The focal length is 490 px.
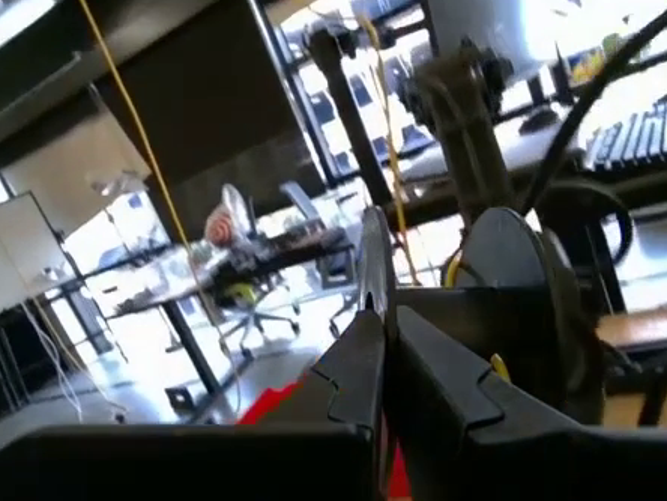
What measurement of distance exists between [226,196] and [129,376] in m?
1.687

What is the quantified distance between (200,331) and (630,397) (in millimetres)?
3318

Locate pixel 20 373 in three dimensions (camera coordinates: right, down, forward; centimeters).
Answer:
(-265.1, 104.2, 405.8)

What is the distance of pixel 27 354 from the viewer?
411.9 cm

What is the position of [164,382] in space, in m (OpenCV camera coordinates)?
(-1.247, 0.975, 3.561)

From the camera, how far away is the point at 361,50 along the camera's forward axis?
3.488 feet

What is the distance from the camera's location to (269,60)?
11.562 ft

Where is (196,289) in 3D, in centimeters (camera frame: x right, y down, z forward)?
(-71.3, 20.3, 251.4)

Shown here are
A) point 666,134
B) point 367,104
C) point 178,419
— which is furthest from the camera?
point 178,419

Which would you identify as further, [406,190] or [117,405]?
[117,405]

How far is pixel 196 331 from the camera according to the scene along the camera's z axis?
3546mm

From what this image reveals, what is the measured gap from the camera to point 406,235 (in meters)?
1.075

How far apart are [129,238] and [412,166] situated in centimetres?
330.4

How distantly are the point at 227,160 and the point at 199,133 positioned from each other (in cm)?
29.9

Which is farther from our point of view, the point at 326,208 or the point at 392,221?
the point at 326,208

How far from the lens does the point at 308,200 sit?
10.842 feet

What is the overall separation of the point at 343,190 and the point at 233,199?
4.942ft

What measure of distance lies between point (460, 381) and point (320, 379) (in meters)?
0.020

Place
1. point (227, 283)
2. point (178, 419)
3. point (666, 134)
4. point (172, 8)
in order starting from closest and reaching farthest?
point (666, 134)
point (227, 283)
point (178, 419)
point (172, 8)

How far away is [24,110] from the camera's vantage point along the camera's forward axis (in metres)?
3.942

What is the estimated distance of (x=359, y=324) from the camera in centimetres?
9.3

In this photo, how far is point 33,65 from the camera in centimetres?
383.8

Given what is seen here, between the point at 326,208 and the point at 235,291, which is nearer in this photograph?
the point at 326,208
